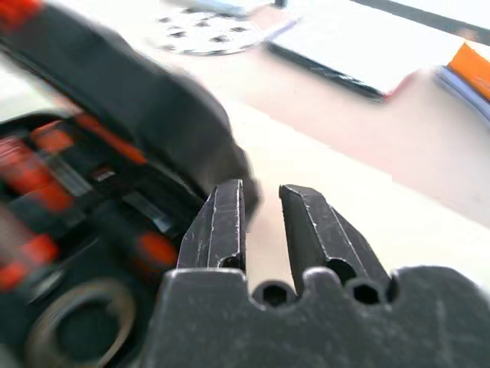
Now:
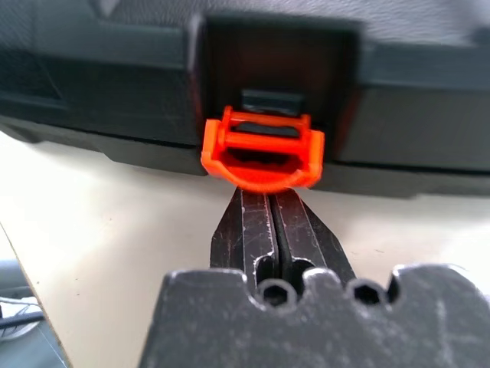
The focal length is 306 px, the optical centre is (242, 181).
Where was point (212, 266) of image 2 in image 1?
on the gripper
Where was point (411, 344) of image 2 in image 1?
on the gripper
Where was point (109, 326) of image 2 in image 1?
out of view
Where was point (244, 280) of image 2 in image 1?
on the gripper
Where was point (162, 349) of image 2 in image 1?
on the gripper
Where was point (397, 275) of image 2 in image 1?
on the gripper
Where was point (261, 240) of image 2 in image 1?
on the gripper
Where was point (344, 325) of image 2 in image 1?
on the gripper
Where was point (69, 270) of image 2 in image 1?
out of view
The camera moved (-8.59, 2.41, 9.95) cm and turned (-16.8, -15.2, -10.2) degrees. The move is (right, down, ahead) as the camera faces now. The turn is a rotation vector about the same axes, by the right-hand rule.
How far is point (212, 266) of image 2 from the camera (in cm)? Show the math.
Match in image 1: it moves with the camera, so can't triangulate
Depth by eye ≈ 6.3 cm
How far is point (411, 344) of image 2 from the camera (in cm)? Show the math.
Match in image 1: it moves with the camera, so can't triangulate
Depth by eye ≈ 4.2 cm
